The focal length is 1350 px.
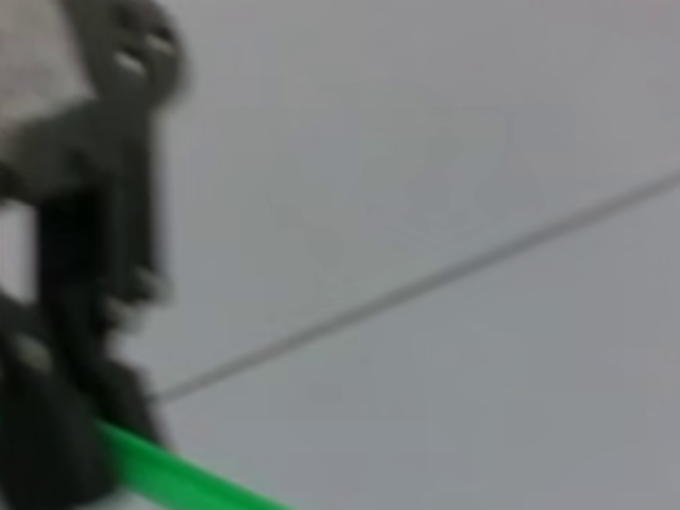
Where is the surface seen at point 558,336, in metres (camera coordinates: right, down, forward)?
(0.082, 0.031, 0.521)

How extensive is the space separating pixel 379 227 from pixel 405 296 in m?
0.043

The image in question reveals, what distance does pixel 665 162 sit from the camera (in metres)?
0.568

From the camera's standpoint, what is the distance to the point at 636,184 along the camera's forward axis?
564mm

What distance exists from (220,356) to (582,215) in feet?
0.516

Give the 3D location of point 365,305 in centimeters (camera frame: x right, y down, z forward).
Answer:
(1.0, 2.0, 54.4)

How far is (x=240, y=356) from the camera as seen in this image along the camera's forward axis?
0.538 meters

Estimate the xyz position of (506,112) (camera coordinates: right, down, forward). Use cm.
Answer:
(7.3, -6.2, 61.0)

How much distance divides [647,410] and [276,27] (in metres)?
0.286

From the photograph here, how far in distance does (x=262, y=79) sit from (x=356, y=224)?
11.5 centimetres

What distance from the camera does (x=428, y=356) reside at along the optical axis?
1.715ft

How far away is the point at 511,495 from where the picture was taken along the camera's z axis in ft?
1.579

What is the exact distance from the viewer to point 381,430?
505mm

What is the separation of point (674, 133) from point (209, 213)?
198 millimetres

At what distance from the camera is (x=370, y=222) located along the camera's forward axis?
57.7cm

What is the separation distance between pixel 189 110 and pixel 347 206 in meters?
0.109

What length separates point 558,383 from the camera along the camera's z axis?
507 millimetres

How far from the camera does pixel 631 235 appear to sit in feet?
1.794
